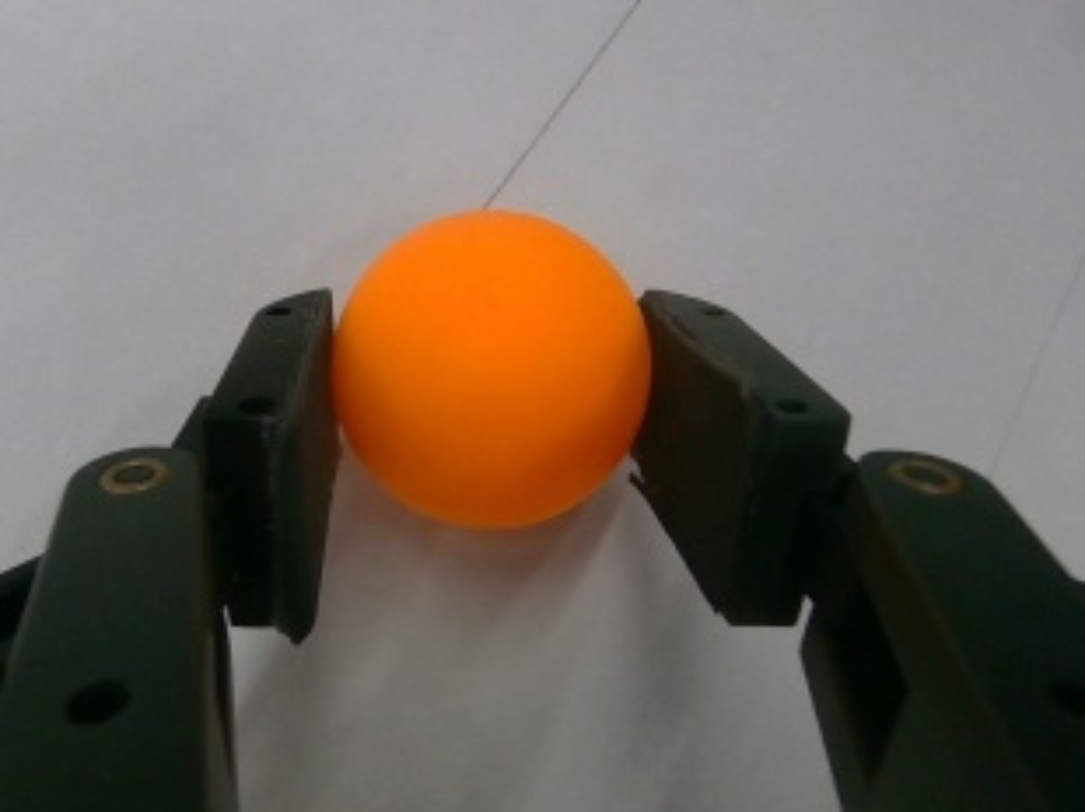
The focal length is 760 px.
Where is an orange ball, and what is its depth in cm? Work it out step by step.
Position in the image: (491, 341)
Endpoints: (334, 369), (649, 369)
Apparent size = 649 - 334 = 315 px
Real size ≈ 3.9 cm
Depth = focal length · real size / apparent size = 760 · 3.9 / 315 = 9.4 cm
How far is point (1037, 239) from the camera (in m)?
0.135
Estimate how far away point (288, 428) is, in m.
0.078
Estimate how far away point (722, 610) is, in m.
0.086
